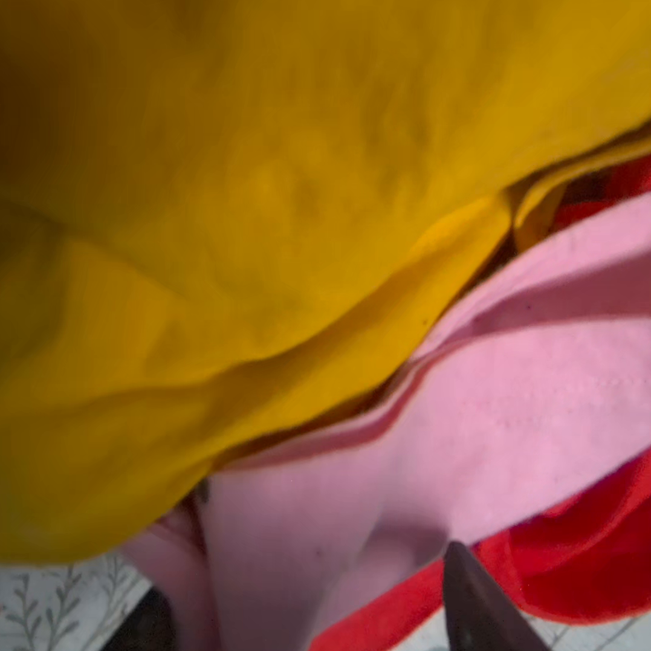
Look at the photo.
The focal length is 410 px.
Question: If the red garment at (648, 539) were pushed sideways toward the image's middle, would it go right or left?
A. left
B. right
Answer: A. left

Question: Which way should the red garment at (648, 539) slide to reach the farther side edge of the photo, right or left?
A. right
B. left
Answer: B. left

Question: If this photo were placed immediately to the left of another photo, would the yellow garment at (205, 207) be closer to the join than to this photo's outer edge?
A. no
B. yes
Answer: A. no

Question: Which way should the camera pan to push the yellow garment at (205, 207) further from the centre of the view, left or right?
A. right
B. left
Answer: A. right

